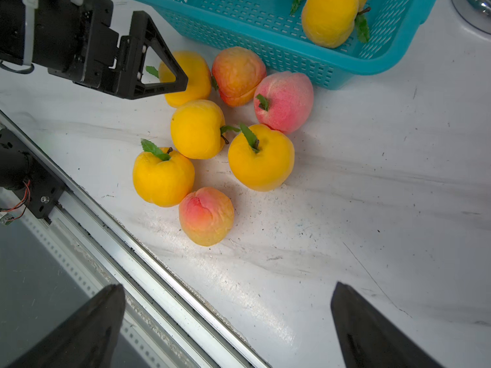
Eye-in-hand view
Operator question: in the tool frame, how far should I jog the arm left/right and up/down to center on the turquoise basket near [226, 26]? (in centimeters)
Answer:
Left 0.4 cm, up 11.5 cm
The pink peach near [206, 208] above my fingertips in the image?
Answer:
Yes
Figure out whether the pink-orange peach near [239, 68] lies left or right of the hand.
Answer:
Right
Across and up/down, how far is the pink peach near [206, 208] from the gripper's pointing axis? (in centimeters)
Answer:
Left 2.6 cm, down 5.8 cm
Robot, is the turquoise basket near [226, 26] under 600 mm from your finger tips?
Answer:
Yes
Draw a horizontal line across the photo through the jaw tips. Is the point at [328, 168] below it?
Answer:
No
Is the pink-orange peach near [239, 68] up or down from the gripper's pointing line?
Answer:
Up
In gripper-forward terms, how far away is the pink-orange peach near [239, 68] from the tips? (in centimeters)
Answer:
Approximately 24.0 cm
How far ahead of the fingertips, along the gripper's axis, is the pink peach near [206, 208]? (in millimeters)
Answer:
Approximately 144 mm
